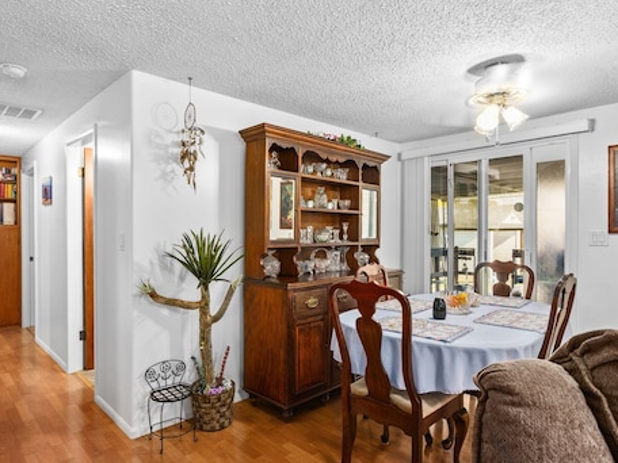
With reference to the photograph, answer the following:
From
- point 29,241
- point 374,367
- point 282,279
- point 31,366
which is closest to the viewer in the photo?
point 374,367

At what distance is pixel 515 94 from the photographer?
2689 millimetres

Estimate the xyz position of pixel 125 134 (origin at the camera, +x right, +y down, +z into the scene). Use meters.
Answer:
(-1.23, -0.65, 2.71)

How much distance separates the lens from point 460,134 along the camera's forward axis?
4.43 meters

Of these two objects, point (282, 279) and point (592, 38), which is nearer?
point (592, 38)

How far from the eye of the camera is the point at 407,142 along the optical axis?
16.2ft

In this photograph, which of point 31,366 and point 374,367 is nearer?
point 374,367

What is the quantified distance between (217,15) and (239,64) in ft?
1.87

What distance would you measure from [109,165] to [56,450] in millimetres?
1867

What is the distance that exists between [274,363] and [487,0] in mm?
2496

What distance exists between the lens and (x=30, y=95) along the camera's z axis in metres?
3.09

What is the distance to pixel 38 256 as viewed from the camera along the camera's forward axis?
444cm

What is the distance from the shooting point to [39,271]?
14.4 feet

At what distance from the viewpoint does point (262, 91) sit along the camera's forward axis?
122 inches

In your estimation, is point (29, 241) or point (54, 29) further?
point (29, 241)

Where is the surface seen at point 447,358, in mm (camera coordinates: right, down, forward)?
(638, 587, 1884)

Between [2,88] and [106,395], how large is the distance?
238 centimetres

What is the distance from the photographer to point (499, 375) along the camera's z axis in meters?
0.81

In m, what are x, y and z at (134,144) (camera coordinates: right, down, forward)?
(-1.14, -0.57, 2.64)

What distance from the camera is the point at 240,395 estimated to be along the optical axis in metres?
3.17

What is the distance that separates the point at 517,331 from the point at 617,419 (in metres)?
1.49

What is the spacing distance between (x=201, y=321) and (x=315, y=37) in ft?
6.26

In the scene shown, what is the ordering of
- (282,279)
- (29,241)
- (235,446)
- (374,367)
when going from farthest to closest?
1. (29,241)
2. (282,279)
3. (235,446)
4. (374,367)
